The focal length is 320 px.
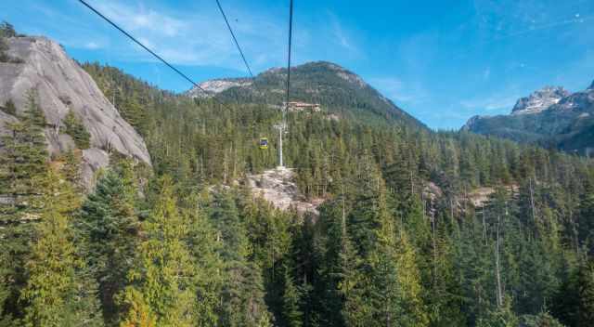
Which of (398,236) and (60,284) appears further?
(398,236)

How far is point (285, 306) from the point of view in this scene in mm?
36312

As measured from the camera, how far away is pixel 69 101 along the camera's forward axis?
5241 centimetres

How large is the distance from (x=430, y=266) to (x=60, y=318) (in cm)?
3342

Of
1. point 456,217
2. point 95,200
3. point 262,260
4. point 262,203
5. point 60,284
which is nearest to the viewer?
point 60,284

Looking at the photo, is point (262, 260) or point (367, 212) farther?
point (262, 260)

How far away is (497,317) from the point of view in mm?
20609

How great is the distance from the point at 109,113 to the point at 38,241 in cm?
5296

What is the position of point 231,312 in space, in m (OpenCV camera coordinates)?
(-5.88, 13.38, 28.41)

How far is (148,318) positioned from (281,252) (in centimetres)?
2695

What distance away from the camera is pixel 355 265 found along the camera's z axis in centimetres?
2803

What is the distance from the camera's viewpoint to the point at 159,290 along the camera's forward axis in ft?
62.0

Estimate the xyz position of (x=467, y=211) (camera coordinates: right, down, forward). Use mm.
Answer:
(38232, 10730, 71000)

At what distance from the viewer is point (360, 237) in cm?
3119

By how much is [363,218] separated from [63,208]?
24.3 m

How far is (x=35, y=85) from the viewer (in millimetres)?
47219

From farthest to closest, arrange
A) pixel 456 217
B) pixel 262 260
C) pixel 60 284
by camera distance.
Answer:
pixel 456 217 > pixel 262 260 > pixel 60 284

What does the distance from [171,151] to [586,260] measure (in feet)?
209

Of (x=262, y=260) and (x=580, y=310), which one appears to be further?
(x=262, y=260)

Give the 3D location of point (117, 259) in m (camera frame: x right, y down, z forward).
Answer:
(-13.00, 6.95, 22.89)

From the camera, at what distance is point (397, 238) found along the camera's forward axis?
31344 mm

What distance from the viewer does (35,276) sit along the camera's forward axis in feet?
56.3

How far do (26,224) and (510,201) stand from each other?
235ft
